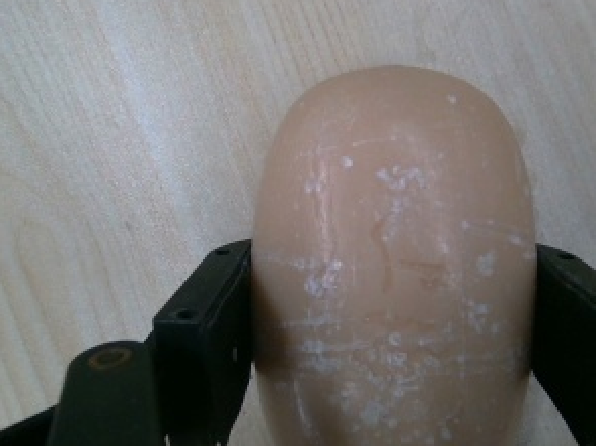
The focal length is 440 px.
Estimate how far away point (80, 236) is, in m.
0.107
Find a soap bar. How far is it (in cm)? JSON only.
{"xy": [394, 244], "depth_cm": 6.7}
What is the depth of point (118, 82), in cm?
10.6
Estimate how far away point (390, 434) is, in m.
0.068
